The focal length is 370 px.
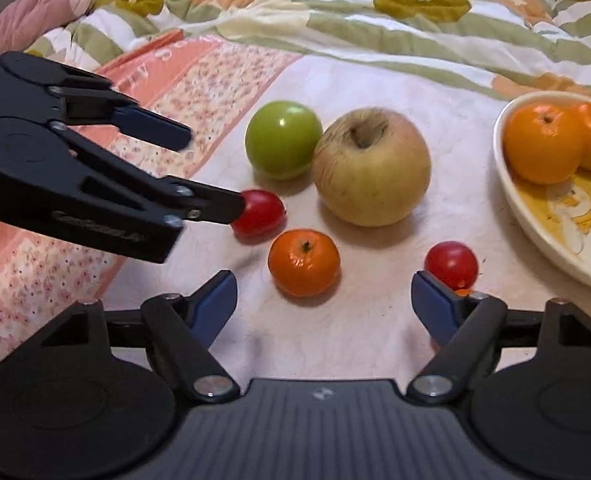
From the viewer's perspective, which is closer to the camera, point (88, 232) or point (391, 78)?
point (88, 232)

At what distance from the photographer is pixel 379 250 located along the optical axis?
23.0 centimetres

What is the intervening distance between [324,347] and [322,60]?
0.30 meters

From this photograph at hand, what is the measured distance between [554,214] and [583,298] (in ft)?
0.22

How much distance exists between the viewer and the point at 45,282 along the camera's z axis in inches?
9.37

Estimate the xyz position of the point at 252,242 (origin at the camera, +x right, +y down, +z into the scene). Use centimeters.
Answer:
(-2.8, 0.2, 24.3)

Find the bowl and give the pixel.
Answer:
(567,254)

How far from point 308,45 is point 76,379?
2.680ft

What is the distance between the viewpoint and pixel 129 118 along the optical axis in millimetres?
193

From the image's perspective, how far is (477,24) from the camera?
652 millimetres

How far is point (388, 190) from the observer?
19.7 cm

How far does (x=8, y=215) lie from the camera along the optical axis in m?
0.10

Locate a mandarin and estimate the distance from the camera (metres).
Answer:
(303, 262), 0.199 metres

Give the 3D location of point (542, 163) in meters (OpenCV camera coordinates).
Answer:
(0.166, -0.047, 0.209)

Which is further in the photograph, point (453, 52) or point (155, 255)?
point (453, 52)

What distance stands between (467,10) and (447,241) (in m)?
0.76

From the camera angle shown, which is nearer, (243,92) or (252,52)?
(243,92)

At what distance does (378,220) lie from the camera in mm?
213

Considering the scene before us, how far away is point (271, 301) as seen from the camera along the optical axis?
0.22 metres
